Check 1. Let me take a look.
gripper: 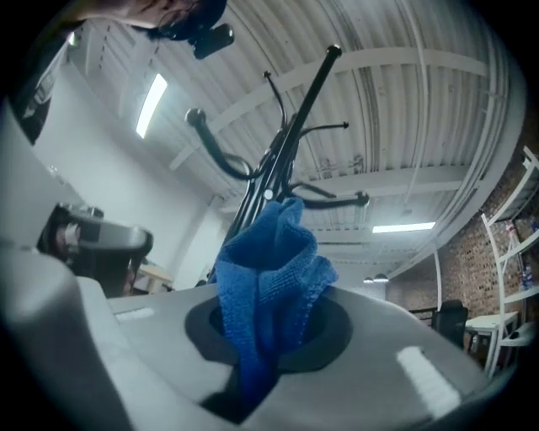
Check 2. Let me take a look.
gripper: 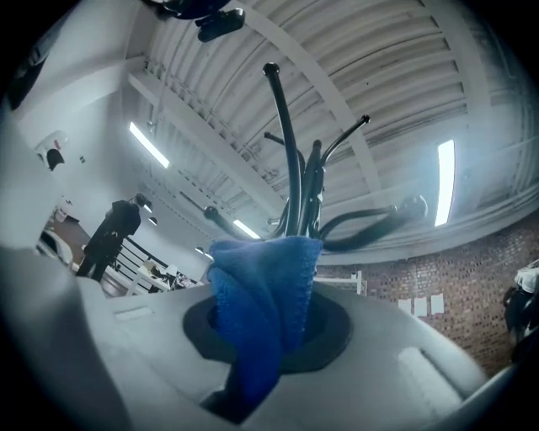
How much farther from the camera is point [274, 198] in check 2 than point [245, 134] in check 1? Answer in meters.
0.57 m
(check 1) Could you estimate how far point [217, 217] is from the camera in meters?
3.47 m
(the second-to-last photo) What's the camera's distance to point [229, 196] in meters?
3.39 m
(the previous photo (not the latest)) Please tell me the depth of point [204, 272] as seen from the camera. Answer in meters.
3.06 m
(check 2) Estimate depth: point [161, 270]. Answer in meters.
1.85 m
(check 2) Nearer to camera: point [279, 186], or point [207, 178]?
point [279, 186]
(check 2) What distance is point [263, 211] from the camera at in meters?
2.98 m
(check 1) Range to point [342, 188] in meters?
1.78 m
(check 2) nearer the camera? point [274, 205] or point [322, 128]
point [322, 128]
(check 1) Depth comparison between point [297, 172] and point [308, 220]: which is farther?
point [308, 220]
